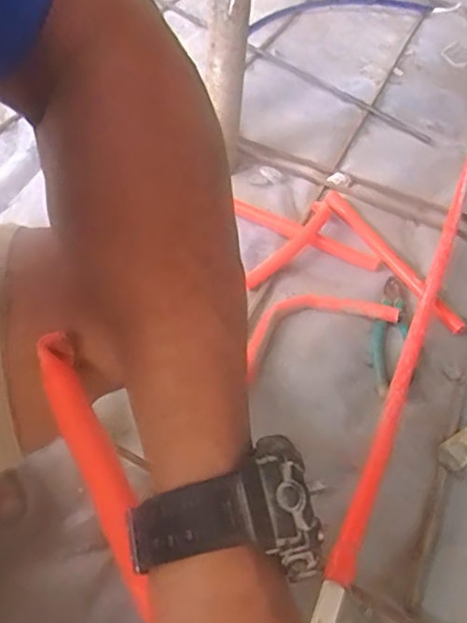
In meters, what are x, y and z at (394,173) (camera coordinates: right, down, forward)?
(0.291, -0.248, 1.035)

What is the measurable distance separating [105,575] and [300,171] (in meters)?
0.712

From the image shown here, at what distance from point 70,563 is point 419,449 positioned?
1.342ft

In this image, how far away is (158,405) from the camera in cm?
21.4

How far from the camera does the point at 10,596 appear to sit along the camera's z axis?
1.856 feet

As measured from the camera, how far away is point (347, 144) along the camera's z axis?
1.029 meters

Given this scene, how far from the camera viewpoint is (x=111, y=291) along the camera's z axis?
0.754 ft

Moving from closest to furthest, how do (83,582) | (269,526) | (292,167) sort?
(269,526) → (83,582) → (292,167)

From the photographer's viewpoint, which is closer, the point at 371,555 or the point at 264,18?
the point at 371,555

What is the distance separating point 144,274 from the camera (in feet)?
0.726

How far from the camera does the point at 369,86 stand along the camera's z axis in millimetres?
1228

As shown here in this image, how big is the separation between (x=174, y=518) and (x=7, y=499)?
51.7 cm

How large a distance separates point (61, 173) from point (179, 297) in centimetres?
8.4

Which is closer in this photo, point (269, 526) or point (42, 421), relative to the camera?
point (269, 526)

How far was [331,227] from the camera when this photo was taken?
0.928m

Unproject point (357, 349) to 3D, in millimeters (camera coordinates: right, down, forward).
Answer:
(167, 51, 767)

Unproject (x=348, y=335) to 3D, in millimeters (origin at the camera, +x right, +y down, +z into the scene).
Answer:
(157, 33, 780)

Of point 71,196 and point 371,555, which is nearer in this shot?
point 71,196

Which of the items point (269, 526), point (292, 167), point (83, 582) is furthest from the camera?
point (292, 167)

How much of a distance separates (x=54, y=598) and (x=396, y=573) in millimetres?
351

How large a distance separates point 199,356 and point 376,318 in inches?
24.14

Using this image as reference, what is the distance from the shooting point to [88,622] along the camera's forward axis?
0.546 m

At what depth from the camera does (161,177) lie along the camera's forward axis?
23.8cm
